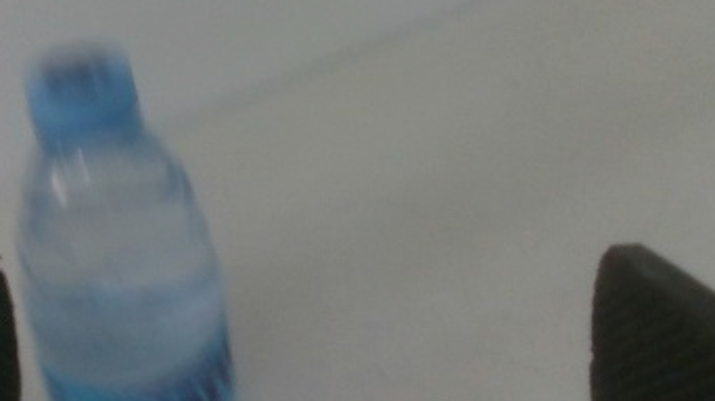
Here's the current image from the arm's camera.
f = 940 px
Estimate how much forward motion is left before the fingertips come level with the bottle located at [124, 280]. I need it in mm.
Looks like 149 mm.

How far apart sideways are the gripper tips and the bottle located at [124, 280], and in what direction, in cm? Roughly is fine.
Around 5 cm left.

